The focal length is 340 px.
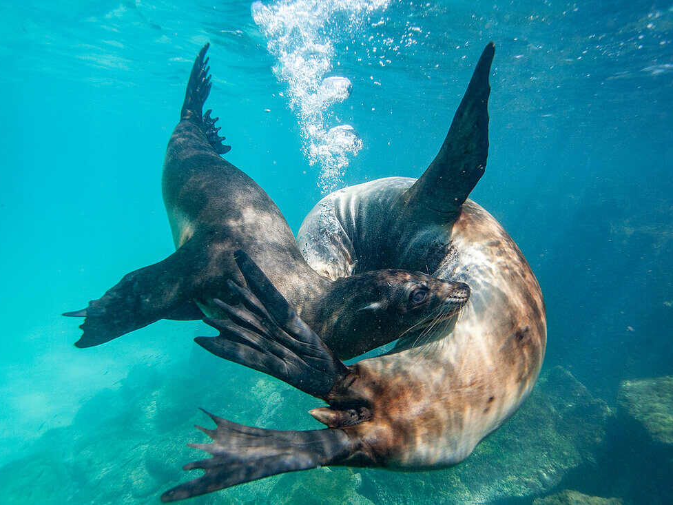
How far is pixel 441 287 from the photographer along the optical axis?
6.64 ft

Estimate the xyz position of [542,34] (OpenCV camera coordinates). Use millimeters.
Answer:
(9400, -9901, 15199)

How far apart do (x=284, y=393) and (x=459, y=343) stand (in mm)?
11167

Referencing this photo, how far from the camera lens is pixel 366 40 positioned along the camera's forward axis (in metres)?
18.1

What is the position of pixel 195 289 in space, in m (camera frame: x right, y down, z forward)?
(-0.97, 0.25, 2.39)

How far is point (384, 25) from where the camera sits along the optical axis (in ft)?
53.2

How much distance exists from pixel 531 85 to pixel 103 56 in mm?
28953

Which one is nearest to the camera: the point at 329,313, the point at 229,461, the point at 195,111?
the point at 229,461

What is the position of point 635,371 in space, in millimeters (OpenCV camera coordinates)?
(12943, 5156, 14293)

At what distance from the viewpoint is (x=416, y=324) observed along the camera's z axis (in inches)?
83.0

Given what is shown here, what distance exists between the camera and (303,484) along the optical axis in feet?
25.7

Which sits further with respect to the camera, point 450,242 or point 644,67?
point 644,67

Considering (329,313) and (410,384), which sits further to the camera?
(329,313)

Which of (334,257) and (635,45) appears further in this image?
(635,45)

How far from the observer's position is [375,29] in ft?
54.7

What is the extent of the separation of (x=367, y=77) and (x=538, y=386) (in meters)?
21.4

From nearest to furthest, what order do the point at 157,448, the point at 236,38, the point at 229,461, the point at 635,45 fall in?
the point at 229,461 → the point at 157,448 → the point at 635,45 → the point at 236,38

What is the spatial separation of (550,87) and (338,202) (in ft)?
84.4

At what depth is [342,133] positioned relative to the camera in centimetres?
4000

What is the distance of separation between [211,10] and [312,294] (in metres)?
19.7

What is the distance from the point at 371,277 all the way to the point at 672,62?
23.5m

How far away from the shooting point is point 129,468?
11.2m

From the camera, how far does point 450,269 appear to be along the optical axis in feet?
7.80
